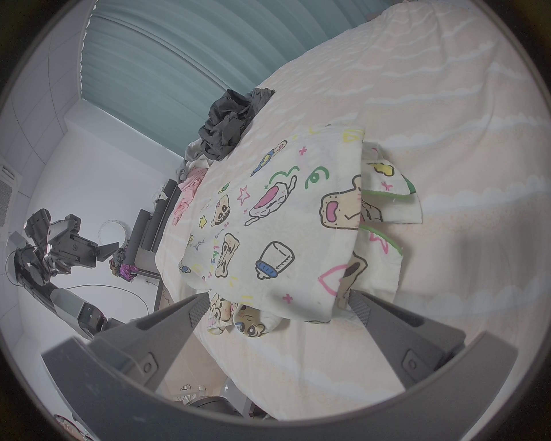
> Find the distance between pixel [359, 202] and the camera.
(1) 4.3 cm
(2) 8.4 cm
2
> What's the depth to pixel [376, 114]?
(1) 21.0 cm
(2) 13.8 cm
2
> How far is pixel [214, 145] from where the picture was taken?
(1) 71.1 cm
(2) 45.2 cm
2
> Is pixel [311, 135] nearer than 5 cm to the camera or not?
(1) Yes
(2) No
2
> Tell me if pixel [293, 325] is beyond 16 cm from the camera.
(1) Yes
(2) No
2
